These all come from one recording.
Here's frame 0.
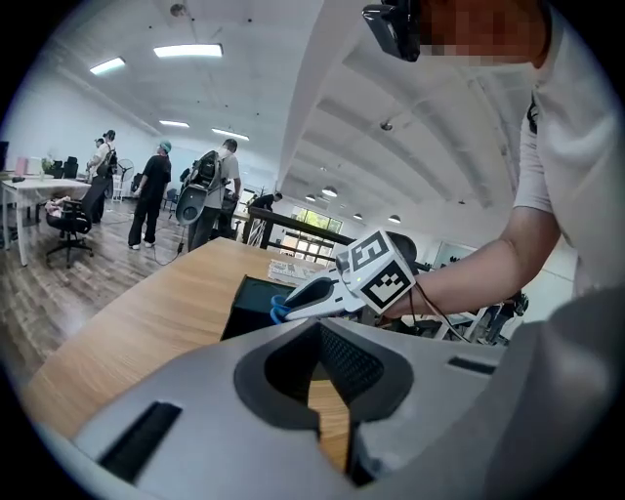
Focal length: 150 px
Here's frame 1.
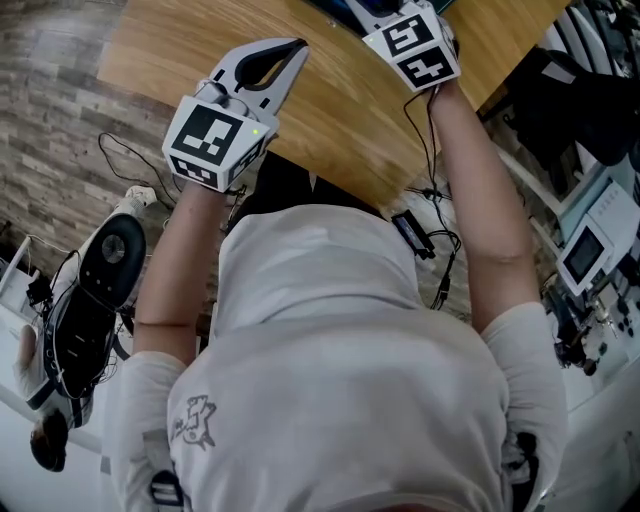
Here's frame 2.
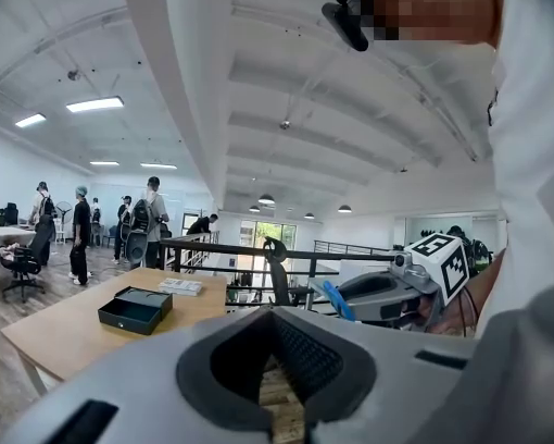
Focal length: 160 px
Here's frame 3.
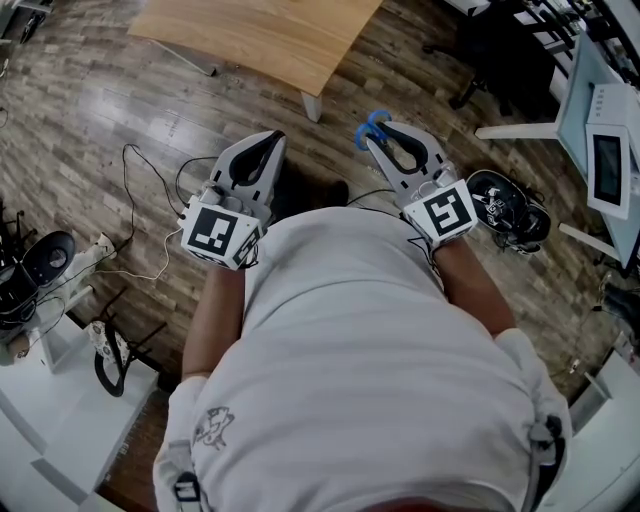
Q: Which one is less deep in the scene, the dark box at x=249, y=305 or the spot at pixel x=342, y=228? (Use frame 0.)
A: the dark box at x=249, y=305
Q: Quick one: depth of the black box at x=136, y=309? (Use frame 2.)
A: 0.51m
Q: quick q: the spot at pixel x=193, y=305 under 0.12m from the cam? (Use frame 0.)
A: no
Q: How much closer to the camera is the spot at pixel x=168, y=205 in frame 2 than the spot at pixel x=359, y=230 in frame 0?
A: 1.15m
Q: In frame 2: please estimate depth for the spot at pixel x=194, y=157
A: 2.13m
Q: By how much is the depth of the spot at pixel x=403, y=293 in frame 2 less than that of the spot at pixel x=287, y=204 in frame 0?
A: 5.73m
